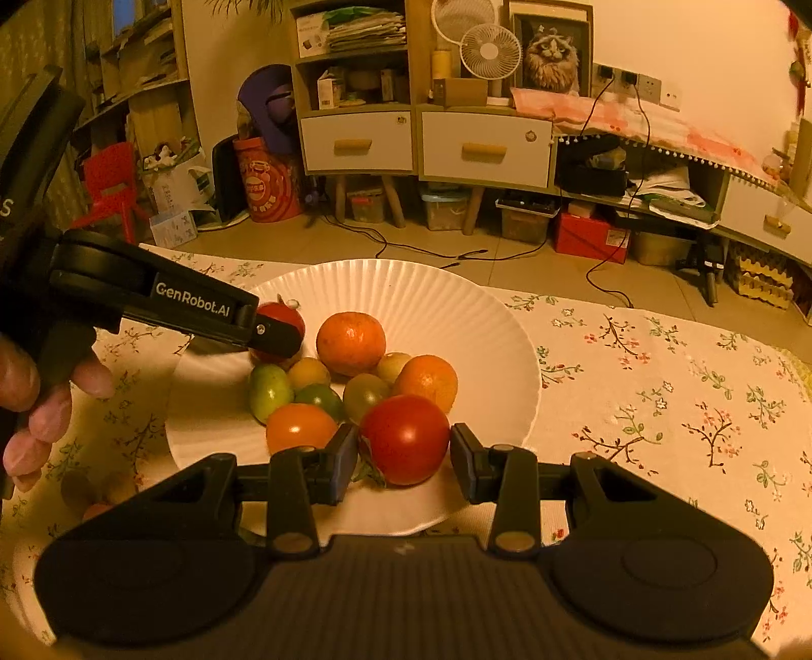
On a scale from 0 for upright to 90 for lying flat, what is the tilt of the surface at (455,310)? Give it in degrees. 65
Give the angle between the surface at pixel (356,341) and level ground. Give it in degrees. 38
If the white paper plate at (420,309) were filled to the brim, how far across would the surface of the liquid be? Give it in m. 0.20
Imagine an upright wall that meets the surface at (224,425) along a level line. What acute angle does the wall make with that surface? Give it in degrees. 60
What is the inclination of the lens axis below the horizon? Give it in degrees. 40
